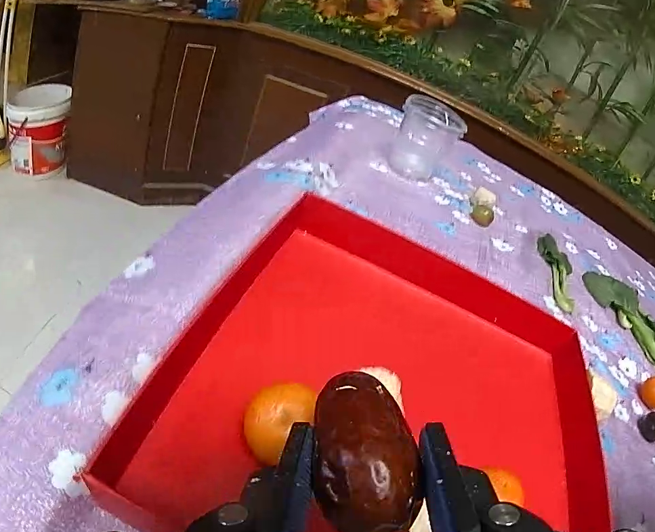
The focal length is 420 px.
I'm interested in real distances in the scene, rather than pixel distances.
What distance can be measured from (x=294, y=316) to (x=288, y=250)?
6.2 centimetres

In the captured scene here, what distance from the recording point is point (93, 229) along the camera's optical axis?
51.80 inches

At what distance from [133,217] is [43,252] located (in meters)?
0.373

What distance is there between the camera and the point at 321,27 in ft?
3.968

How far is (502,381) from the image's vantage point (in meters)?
0.254

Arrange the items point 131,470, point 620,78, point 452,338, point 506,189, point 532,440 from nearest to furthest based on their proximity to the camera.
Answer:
point 131,470, point 532,440, point 452,338, point 506,189, point 620,78

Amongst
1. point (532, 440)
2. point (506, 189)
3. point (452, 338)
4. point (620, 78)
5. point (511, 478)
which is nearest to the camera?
point (511, 478)

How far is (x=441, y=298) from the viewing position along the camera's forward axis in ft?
0.982

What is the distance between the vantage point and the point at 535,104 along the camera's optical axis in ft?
3.941

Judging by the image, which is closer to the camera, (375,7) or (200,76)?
(375,7)

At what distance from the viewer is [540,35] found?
3.512 ft

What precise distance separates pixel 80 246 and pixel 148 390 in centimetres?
134.4

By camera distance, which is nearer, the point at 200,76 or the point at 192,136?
the point at 200,76

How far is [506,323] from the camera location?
29.3 centimetres

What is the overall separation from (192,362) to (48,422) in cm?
7.5

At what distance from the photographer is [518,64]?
1155mm

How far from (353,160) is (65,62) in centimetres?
187.1

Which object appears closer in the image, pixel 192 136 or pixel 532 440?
pixel 532 440

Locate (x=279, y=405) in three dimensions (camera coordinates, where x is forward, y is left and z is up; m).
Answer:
(0.156, 0.020, -0.054)

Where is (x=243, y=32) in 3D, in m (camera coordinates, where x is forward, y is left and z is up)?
(1.211, 0.291, 0.783)

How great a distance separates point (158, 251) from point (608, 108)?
149.4 centimetres

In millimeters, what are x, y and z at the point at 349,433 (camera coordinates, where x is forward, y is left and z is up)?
(100, -5, -42)

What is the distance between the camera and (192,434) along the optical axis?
16.3 centimetres
